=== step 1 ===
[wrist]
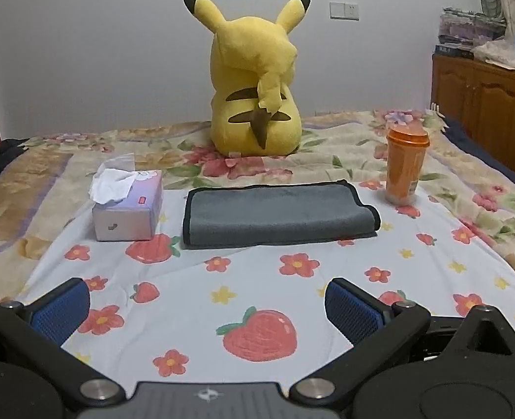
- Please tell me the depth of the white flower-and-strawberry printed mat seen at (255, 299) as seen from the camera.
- ~41.9 centimeters
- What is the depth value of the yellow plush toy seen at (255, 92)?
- ~86.0 centimeters
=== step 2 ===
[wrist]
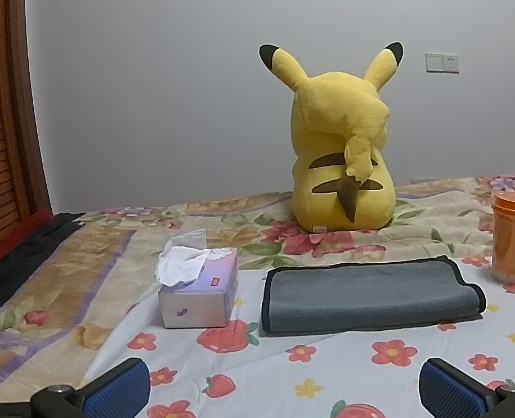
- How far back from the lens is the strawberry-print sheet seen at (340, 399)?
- ~37.7 centimeters
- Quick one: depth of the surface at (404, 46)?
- ~174.1 centimeters
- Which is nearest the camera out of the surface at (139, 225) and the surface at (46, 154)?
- the surface at (139, 225)
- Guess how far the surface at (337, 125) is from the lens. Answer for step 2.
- ~84.4 centimeters
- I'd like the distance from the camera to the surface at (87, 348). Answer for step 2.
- ~52.6 centimeters
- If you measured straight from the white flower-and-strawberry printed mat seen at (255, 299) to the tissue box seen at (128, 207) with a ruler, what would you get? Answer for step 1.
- ~22.9 centimeters
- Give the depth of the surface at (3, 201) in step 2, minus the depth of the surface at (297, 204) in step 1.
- 24.6 centimeters
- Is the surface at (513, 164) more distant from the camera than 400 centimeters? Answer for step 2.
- no
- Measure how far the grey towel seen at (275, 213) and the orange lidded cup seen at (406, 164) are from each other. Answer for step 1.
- ~25.5 centimeters
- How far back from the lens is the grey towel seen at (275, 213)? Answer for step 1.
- ~57.5 centimeters
